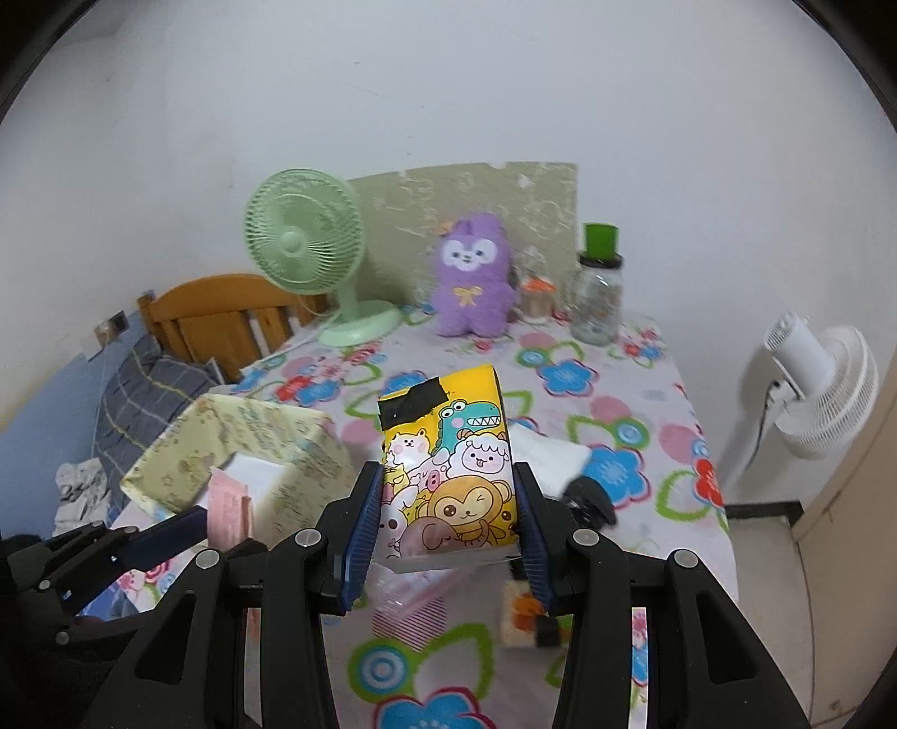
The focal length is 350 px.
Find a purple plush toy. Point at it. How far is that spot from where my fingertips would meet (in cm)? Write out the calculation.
Where the fingertips would meet: pixel (448, 479), depth ≈ 12.9 cm
Purple plush toy: pixel (471, 297), depth ≈ 54.2 cm
Forward = object depth - fingertip depth = 54.2 - 12.9 = 41.3 cm
Right of the fingertips ≈ 4.0 cm
Down from the fingertips ≈ -17.5 cm
Total distance = √(forward² + right² + down²) = √(41.3² + 4.0² + (-17.5)²) = 45.0 cm
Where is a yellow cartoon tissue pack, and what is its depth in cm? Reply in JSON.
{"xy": [449, 504], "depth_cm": 10.1}
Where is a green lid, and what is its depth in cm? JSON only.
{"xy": [599, 234], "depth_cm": 42.7}
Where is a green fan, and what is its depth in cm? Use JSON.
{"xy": [303, 231], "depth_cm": 44.4}
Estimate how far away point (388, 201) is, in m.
0.610
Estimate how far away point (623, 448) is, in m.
0.338
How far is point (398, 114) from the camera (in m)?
0.495
